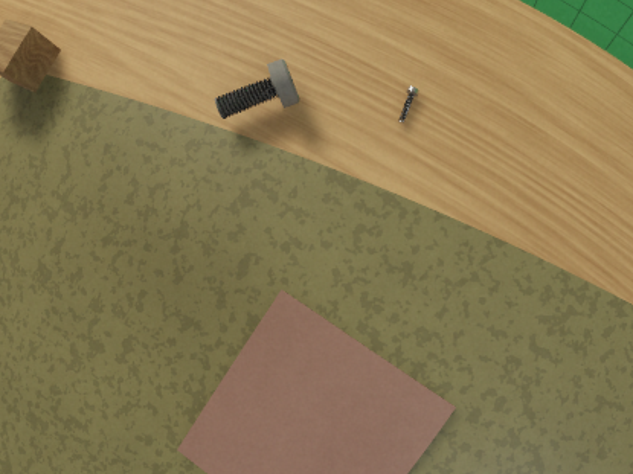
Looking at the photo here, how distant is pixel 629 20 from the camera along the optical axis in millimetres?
441

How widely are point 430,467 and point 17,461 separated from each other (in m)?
0.230

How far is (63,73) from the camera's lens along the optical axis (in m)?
0.255

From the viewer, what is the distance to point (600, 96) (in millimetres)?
206

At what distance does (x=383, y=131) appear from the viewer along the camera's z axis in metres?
0.218

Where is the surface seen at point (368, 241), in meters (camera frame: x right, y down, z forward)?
(0.023, 0.002, 0.209)

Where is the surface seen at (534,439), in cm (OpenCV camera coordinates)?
(9.8, 8.8, 18.3)

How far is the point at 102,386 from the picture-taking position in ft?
0.710

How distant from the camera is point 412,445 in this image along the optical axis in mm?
188

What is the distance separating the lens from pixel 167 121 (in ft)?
0.772

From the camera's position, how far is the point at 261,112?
22.9cm

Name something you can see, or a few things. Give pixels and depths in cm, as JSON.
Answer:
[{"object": "bolt", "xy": [408, 104], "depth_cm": 21.4}, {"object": "block", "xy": [20, 55], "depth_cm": 23.1}, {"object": "tile", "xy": [314, 418], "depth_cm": 19.6}]
